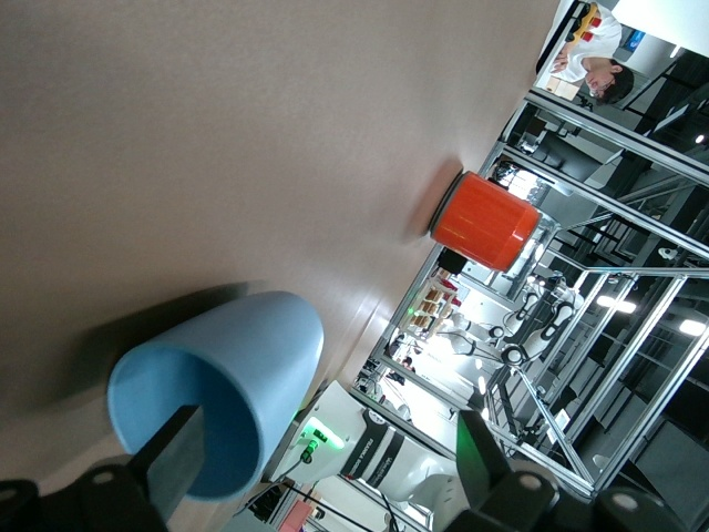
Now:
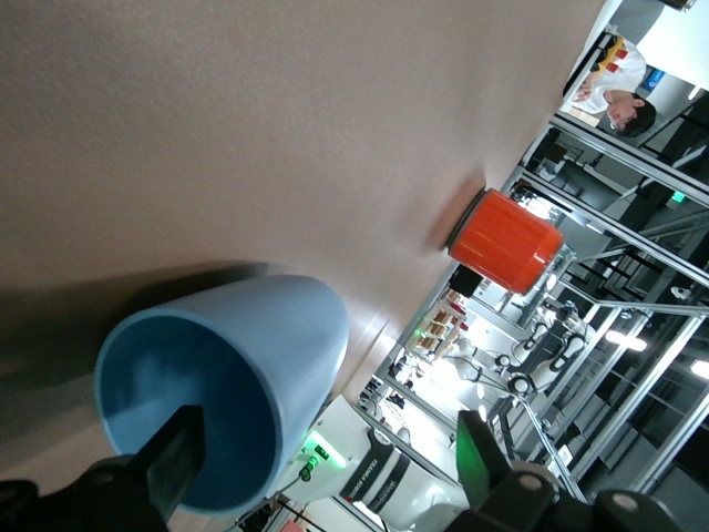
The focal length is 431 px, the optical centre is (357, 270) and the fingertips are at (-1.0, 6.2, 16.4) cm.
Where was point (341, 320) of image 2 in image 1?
[314, 331]
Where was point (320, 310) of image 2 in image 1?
[294, 325]
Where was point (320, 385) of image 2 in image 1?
[296, 390]
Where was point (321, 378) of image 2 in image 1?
[296, 384]
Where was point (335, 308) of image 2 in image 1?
[307, 321]
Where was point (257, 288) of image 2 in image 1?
[237, 312]
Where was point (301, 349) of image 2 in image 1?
[277, 362]
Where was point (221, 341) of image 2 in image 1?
[207, 364]
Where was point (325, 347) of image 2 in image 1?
[298, 358]
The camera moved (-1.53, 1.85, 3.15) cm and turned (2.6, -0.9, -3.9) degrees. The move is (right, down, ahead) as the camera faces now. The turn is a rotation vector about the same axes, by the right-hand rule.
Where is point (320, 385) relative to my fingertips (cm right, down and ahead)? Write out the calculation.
Match in image 1: (296, 390)
Lens distortion: small
Corrected for the turn = (296, 390) rotated by (-2.6, 0.9, 3.9) degrees = (293, 407)
Disparity in x = 293 - 320 = -27 px
Pixels from centre = 293 - 357 = -64 px
Depth = (focal length * move right - pixels from centre * move ahead) / disparity = (431 * (-1.53) - (-64) * 3.15) / (-27) = (-659.43 - (-201.6)) / (-27) = -457.83 / (-27) = 17.0 cm
Right of the camera = (x - centre x) * depth / focal length = (320 - 357) * 17.0 / 431 = -1.5 cm
Down from the camera = (y - centre y) * depth / focal length = (385 - 270) * 17.0 / 431 = 4.5 cm
From the fingertips = (right, down, depth) - fingertips = (-1.5, 4.5, 17.0) - (-1.0, 6.2, 16.4) = (-0.5, -1.7, 0.6) cm
Would the fingertips close on that exact spot? maybe
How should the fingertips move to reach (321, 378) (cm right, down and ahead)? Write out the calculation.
Match in image 1: (296, 384)
Lens distortion: small
Corrected for the turn = (296, 384) rotated by (-2.6, 0.9, 3.9) degrees = (294, 401)
Disparity in x = 294 - 321 = -27 px
Pixels from centre = 294 - 357 = -63 px
Depth = (focal length * move right - pixels from centre * move ahead) / disparity = (431 * (-1.53) - (-63) * 3.15) / (-27) = (-659.43 - (-198.45)) / (-27) = -460.98 / (-27) = 17.1 cm
Right of the camera = (x - centre x) * depth / focal length = (321 - 357) * 17.1 / 431 = -1.4 cm
Down from the camera = (y - centre y) * depth / focal length = (378 - 270) * 17.1 / 431 = 4.3 cm
From the fingertips = (right, down, depth) - fingertips = (-1.4, 4.3, 17.1) - (-1.0, 6.2, 16.4) = (-0.4, -1.9, 0.7) cm
Would the fingertips close on that exact spot? no
